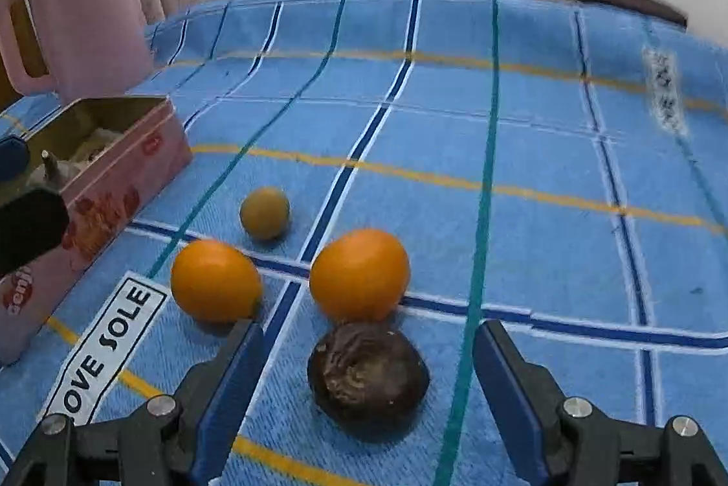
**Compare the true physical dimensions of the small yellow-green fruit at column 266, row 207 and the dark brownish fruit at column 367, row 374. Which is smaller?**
small yellow-green fruit

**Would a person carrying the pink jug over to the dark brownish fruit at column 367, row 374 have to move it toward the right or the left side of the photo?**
right

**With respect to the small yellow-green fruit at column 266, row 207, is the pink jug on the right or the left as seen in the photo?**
left

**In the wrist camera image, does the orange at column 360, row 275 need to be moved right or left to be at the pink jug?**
left

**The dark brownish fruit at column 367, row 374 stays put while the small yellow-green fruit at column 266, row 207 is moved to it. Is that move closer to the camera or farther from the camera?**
closer

